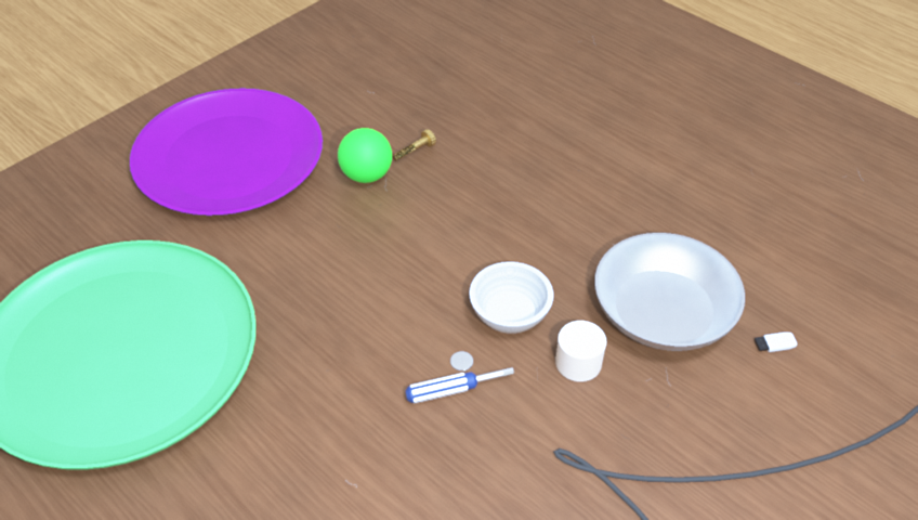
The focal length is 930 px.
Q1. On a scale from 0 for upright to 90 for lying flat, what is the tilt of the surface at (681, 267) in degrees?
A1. 48°.

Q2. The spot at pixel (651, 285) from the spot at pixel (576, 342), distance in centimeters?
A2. 12.5 centimetres.

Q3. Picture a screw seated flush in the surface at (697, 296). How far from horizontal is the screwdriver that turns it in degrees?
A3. 90°.

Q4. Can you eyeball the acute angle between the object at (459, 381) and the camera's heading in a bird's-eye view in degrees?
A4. 74°.

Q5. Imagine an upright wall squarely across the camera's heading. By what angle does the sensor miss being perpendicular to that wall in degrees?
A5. 42°.

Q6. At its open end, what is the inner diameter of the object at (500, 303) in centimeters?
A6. 6.7 centimetres.

